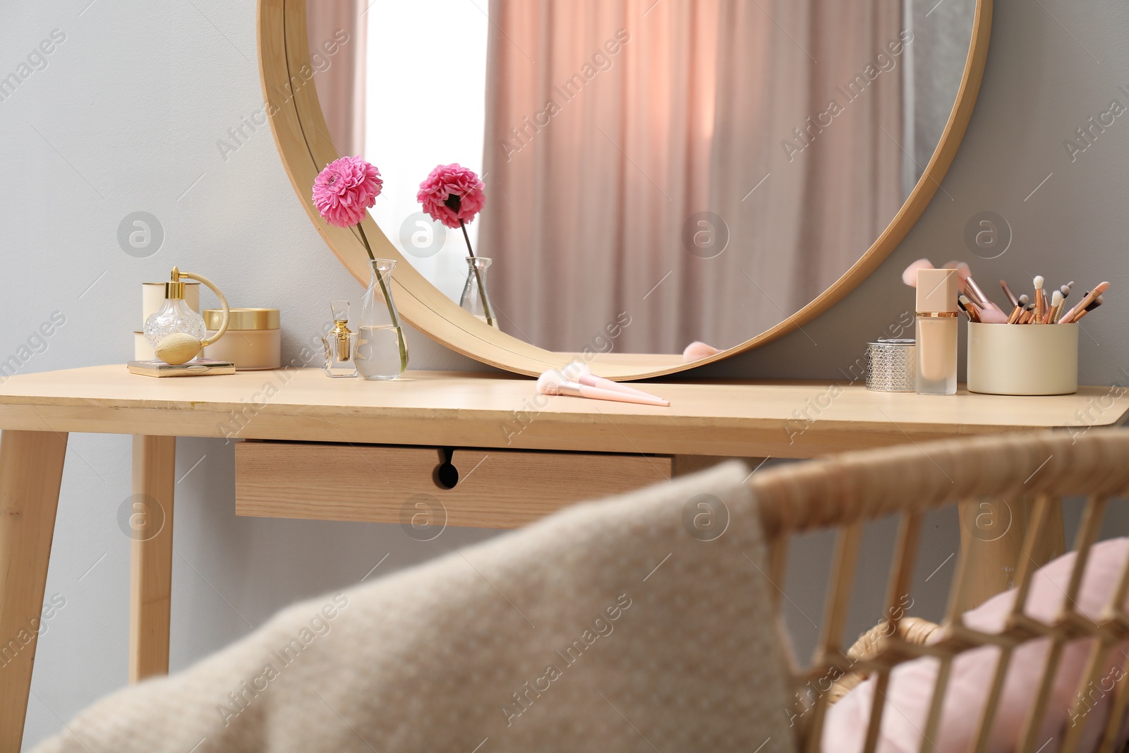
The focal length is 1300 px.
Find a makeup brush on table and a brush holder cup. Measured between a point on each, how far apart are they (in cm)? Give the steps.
Makeup brush on table: pixel (585, 391), depth ≈ 120.0 cm
Brush holder cup: pixel (1023, 359), depth ≈ 118.8 cm
Gap in the image plane ≈ 40.0 cm
Depth gap = 120.0 - 118.8 = 1.2 cm
Total distance = √(gap in the image plane² + depth gap²) = √(40.0² + 1.2²) = 40.0 cm
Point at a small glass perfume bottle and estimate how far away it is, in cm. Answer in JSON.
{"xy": [174, 315], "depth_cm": 138.9}
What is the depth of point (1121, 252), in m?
1.288
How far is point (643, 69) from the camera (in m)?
1.404
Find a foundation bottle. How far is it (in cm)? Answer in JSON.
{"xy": [936, 332], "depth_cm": 120.3}
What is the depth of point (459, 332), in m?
1.476
